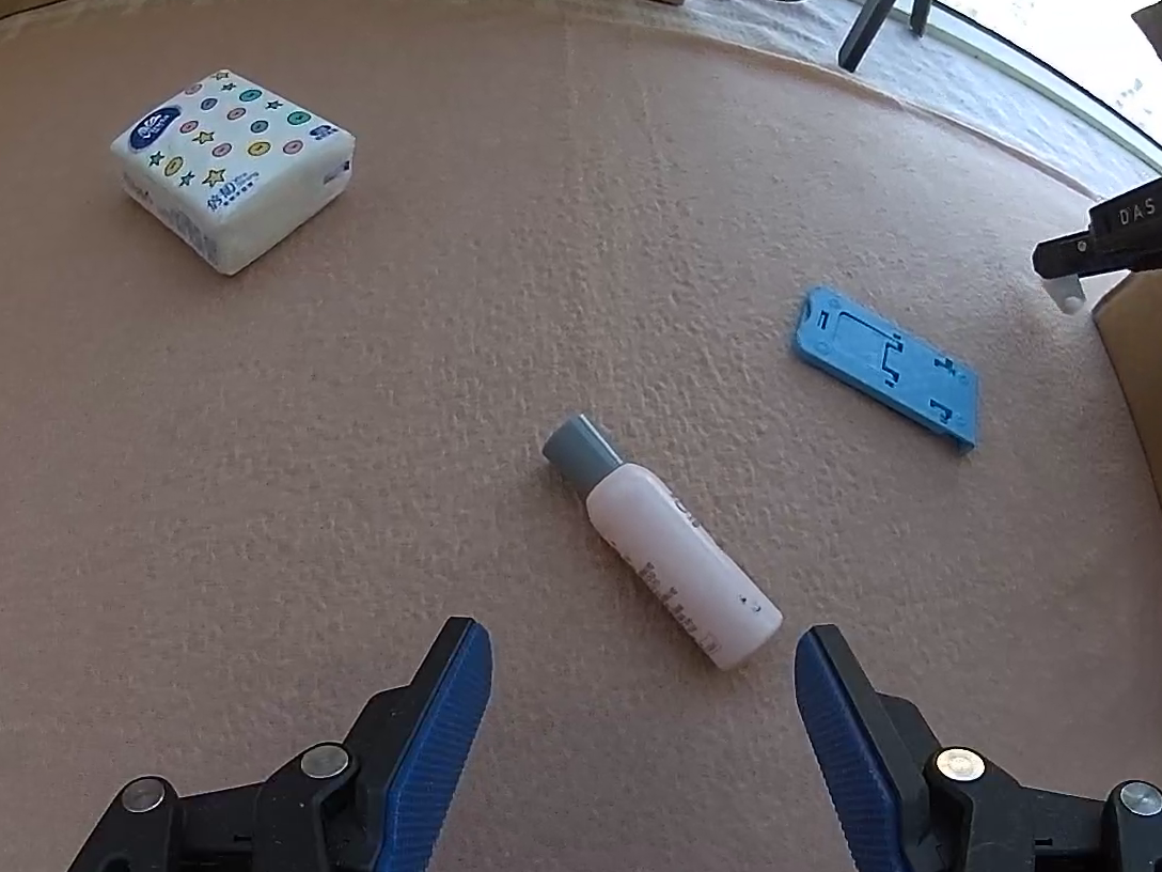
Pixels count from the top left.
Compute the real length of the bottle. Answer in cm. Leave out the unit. 7
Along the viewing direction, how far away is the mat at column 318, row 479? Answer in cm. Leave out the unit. 15
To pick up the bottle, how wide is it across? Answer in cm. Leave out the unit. 2
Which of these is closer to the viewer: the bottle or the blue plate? bottle
